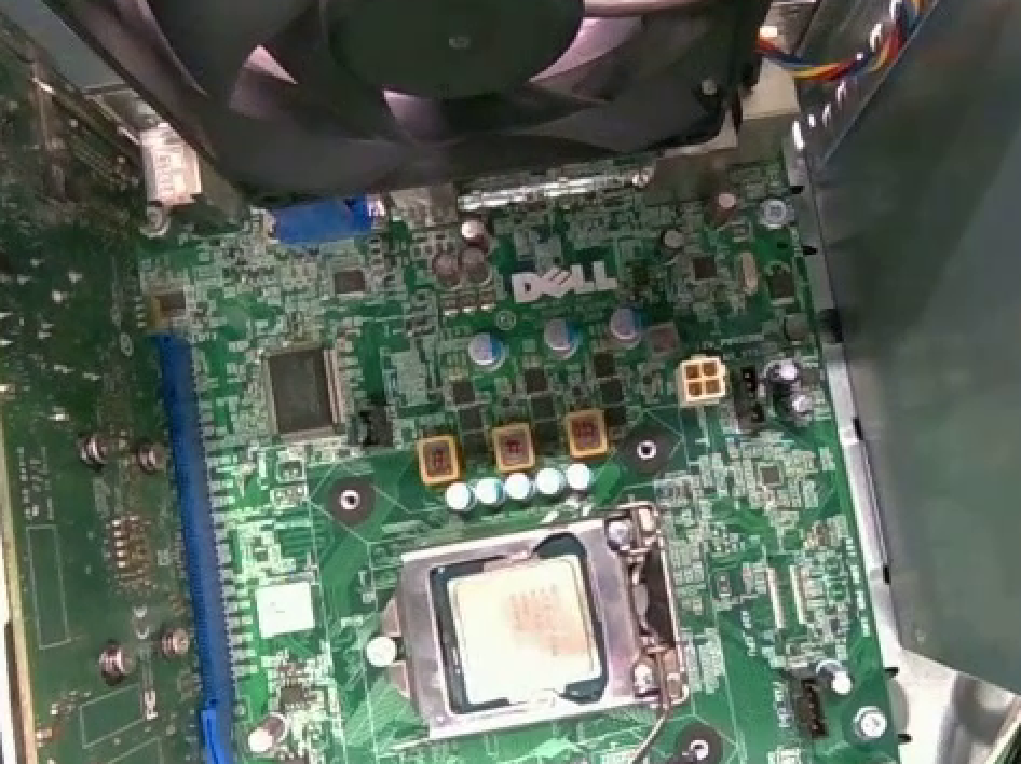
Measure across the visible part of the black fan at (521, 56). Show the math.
Physical size ~ 9.7 cm
Opposite edges: (109, 56), (750, 56)
Size in the image = 750 - 109 = 641 px
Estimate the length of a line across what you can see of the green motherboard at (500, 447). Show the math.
Physical size ~ 17.8 cm
Opposite edges: (13, 499), (833, 412)
Size in the image = sqrt((833 - 13)**2 + (499 - 412)**2) = 825 px
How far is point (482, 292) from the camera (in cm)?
21.9
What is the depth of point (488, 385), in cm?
21.7
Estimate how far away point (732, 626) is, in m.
0.214
